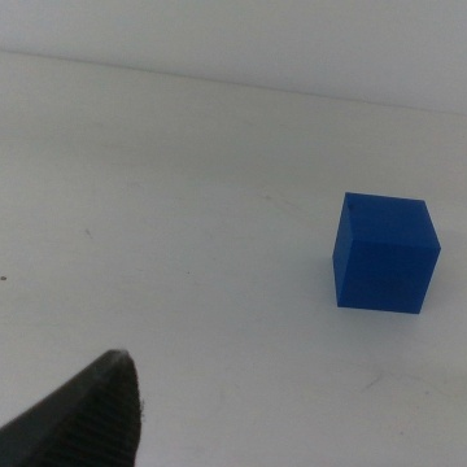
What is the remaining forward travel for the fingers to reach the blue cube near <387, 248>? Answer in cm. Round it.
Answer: ~21 cm
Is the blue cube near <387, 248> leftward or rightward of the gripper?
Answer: Right
